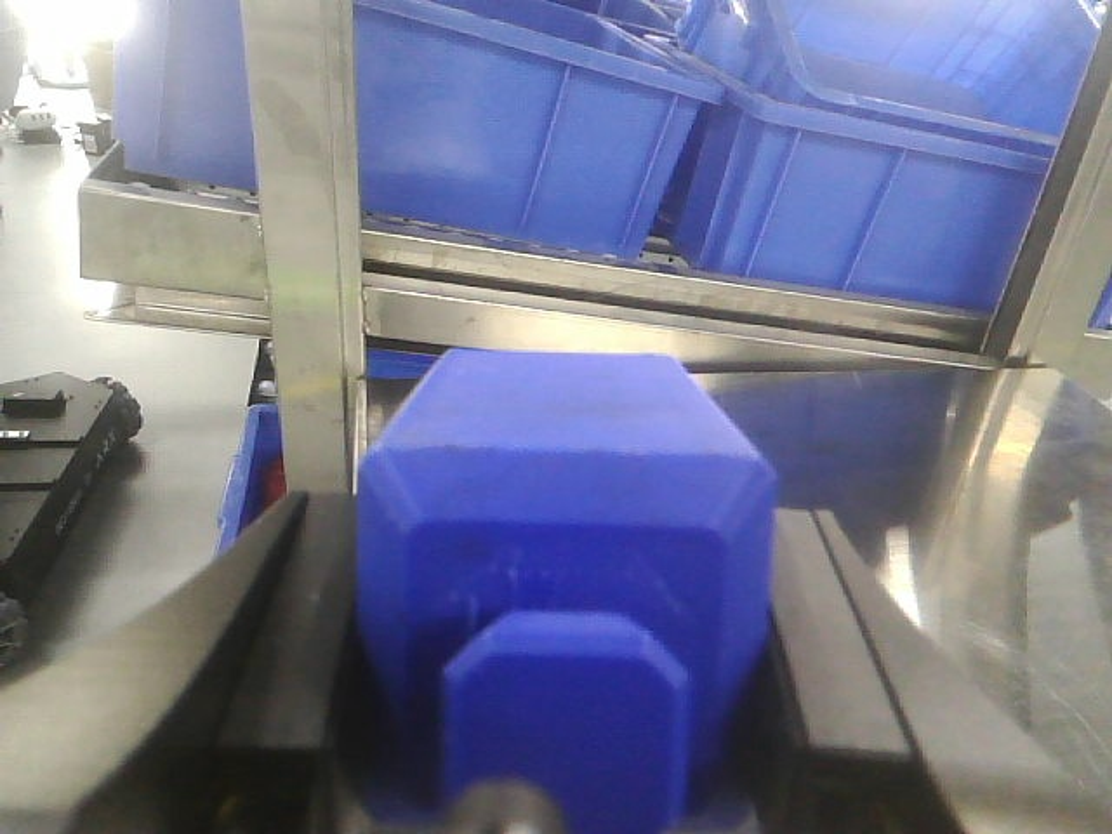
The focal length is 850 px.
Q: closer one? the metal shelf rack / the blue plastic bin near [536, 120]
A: The metal shelf rack
